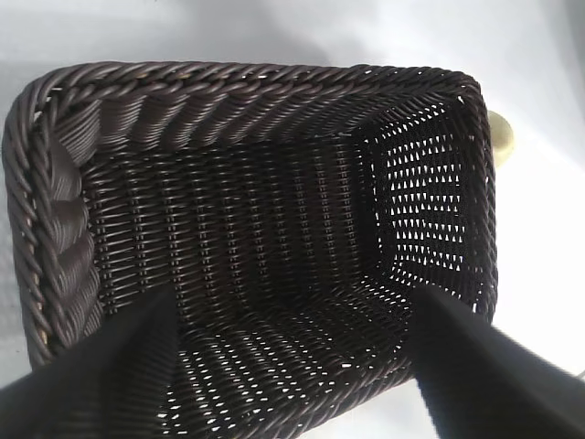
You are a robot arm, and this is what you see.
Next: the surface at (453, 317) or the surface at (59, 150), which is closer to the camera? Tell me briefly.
The surface at (453, 317) is nearer.
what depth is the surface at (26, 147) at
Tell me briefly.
Its depth is about 169 mm.
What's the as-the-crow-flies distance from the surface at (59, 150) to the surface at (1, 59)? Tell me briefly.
112 mm
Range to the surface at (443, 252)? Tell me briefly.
Looks like 342 mm.
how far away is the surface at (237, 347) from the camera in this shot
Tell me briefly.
Looks like 292 mm.
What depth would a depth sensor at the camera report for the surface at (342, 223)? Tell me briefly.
375 mm or so.
